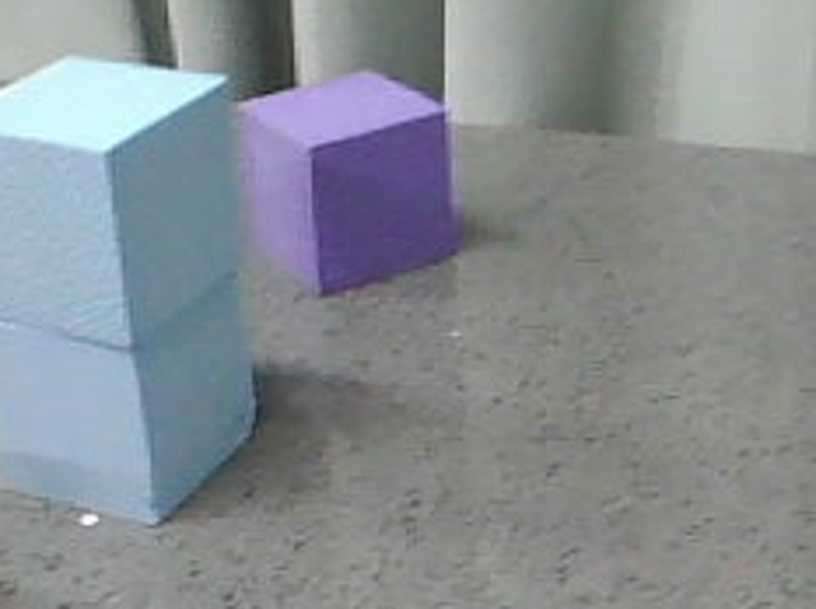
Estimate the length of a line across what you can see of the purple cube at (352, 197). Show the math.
Actual span ≈ 7.9 cm
Endpoints: (333, 81), (367, 281)
Apparent span = √((367 - 333)² + (281 - 81)²) = 203 px
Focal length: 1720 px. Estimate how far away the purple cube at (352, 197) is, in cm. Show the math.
Distance from the camera = focal length × actual span / apparent span = 1720 × 7.9 / 203 = 66.9 cm
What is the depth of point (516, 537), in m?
0.495
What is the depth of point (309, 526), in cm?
50.9
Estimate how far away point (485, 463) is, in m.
0.533
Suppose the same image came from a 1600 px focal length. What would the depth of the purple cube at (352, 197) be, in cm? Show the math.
Distance from the camera = focal length × actual span / apparent span = 1600 × 7.9 / 203 = 62.3 cm
